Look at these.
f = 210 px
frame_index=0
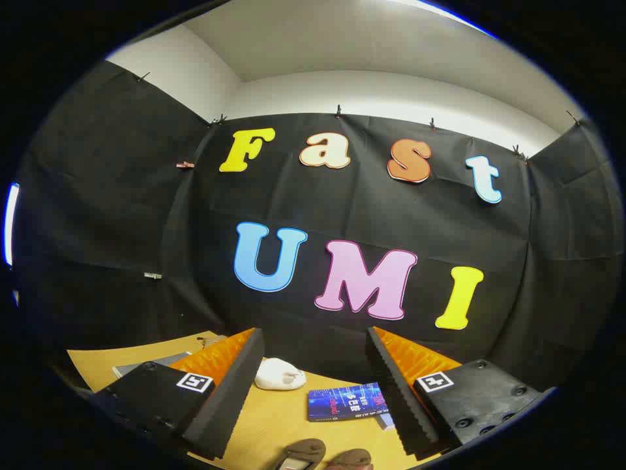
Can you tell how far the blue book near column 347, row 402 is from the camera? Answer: 42.2 centimeters.
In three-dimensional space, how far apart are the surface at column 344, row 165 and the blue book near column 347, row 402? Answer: 101.8 centimeters.
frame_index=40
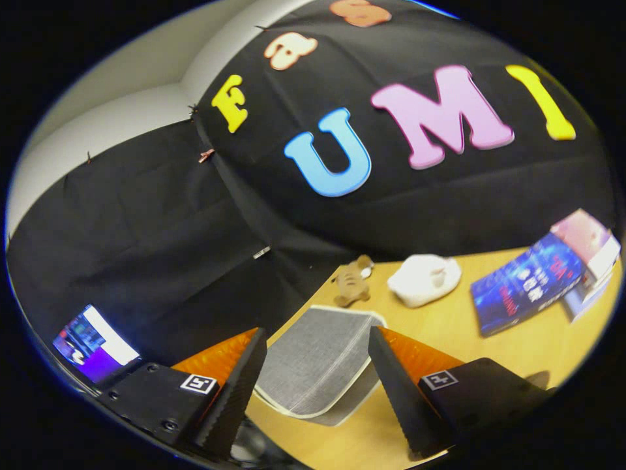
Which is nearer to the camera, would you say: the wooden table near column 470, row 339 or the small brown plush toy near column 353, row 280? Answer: The wooden table.
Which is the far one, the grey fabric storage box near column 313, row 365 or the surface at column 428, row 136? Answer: The surface at column 428, row 136.
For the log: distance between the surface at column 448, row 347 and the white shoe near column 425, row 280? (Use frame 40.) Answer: 19.9 centimeters.
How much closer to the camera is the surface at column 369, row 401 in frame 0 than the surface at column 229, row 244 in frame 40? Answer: 66.0 centimeters.
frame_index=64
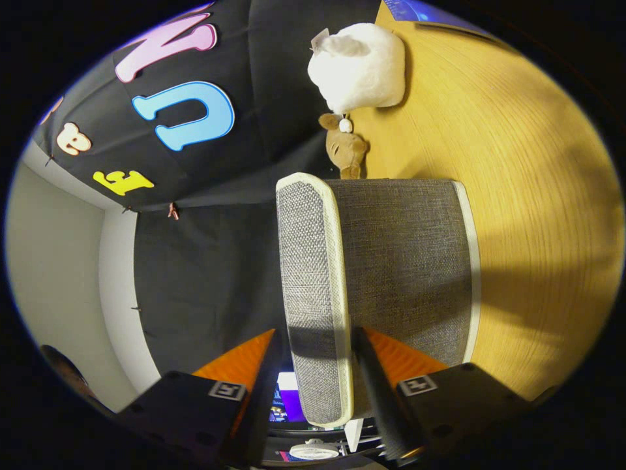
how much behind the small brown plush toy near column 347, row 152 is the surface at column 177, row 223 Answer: 72.7 centimeters.
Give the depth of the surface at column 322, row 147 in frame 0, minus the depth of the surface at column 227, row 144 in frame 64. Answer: 27.5 centimeters.
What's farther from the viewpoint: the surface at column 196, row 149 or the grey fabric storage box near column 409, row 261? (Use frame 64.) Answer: The surface at column 196, row 149.
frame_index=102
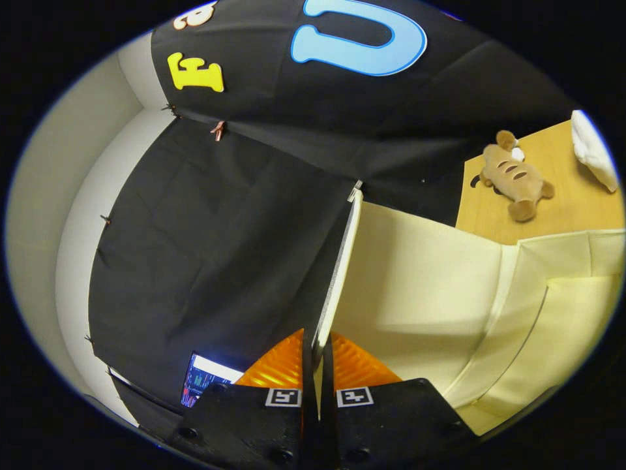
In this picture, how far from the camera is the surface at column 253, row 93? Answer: 59.2 centimeters.
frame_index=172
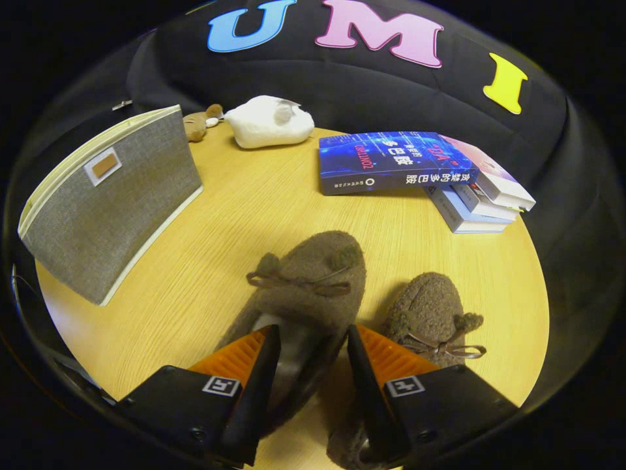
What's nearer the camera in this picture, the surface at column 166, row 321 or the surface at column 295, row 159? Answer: The surface at column 166, row 321.
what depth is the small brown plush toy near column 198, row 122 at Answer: 45.0 centimeters.
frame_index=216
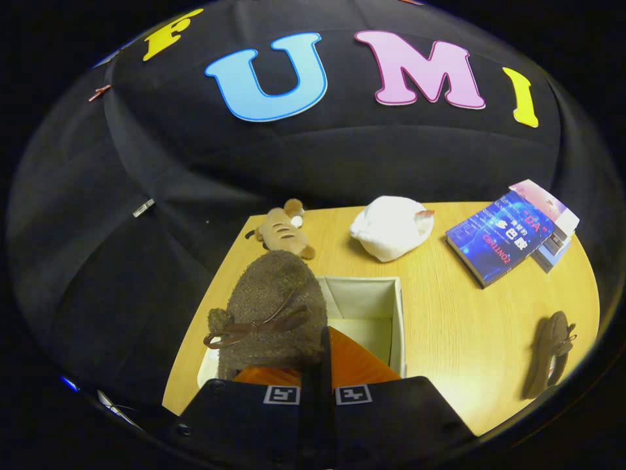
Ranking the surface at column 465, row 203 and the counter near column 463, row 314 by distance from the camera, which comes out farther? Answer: The surface at column 465, row 203.
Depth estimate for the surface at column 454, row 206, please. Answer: 51.7 centimeters.
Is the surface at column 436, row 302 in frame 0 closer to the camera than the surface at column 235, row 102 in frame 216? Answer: No.
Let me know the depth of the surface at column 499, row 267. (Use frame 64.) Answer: 12.6 centimeters.
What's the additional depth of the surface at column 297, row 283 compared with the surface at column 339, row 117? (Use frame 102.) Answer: 17.5 centimeters.
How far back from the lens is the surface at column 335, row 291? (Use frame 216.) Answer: 27.5 centimeters.
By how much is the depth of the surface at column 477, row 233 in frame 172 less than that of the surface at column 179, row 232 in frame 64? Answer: 82.7 centimeters.
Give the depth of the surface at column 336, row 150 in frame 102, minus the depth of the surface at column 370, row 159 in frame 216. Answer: 20.4 centimeters.
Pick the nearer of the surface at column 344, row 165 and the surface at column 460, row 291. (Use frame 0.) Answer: The surface at column 460, row 291.
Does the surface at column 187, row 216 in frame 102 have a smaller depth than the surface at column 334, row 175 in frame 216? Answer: No.
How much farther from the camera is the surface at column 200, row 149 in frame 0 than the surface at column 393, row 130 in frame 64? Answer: 88.2 centimeters.
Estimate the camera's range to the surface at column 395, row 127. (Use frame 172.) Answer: 52.5 centimeters.
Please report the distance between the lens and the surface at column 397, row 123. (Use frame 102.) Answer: 52.4 centimeters.
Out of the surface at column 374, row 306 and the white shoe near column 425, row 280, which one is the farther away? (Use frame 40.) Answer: The surface at column 374, row 306.
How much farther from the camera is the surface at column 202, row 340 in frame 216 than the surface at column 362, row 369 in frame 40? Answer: 9.7 centimeters.
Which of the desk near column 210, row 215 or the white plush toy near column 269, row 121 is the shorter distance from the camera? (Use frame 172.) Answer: The desk.
